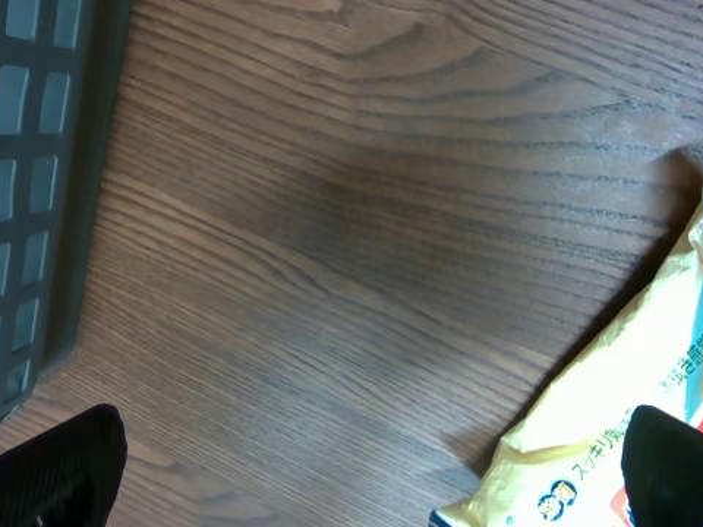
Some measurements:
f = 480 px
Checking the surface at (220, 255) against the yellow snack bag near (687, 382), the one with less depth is the yellow snack bag near (687, 382).
